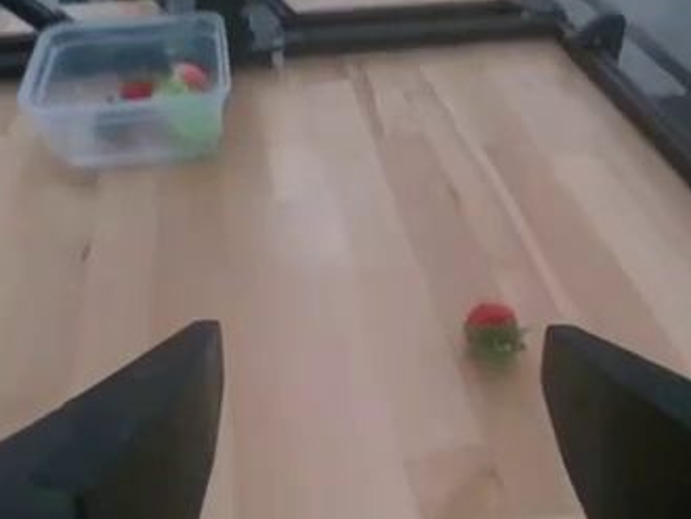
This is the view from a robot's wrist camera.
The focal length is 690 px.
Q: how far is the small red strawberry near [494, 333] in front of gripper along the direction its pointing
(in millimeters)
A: Roughly 281 mm.
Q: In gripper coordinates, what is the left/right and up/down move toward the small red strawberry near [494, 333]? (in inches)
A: You'd move 3.8 in right and 5.4 in down.
